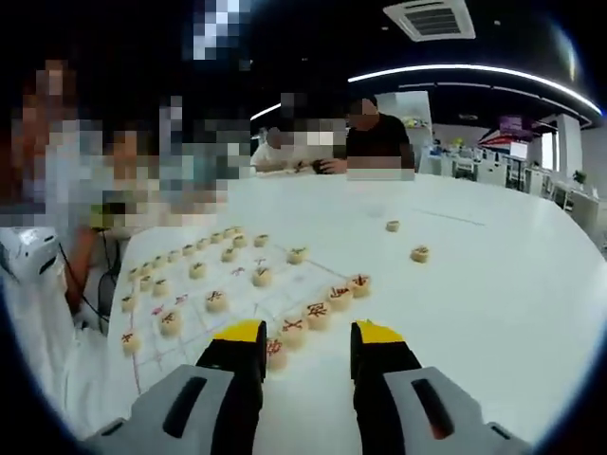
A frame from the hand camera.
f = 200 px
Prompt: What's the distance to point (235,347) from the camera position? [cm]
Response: 7.6 cm

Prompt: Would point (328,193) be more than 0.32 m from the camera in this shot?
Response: Yes

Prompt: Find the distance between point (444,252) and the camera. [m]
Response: 0.230 m

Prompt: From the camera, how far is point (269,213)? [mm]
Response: 485 mm

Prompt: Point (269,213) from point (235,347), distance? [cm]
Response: 42.4 cm

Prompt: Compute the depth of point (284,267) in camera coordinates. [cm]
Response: 25.3 cm

